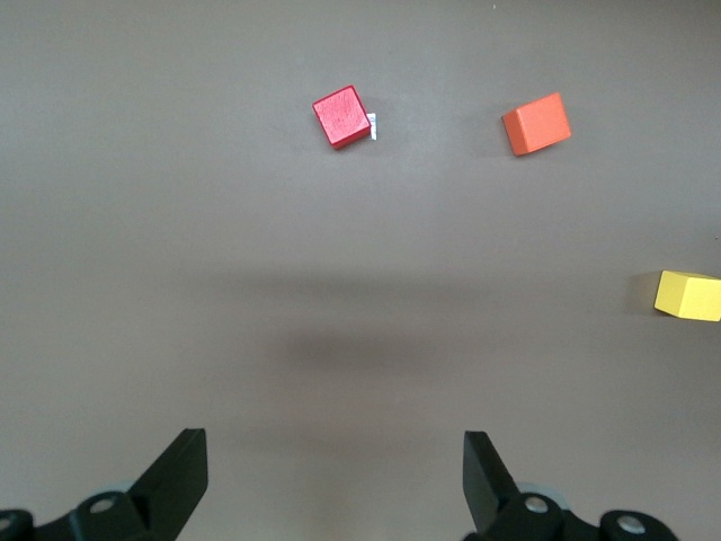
Find the true width of the red block near <344, 121>. Measure in mm. Reply in plain English. Answer: Something like 48 millimetres.
Give me the depth of the red block near <344, 121>. Measure in mm. Reply in plain English. Answer: Roughly 468 millimetres from the viewpoint.
I want to know how far the yellow cube near <687, 295> is from the red block near <344, 121>. Measure in mm. Reply in plain English. Answer: 443 millimetres or so.
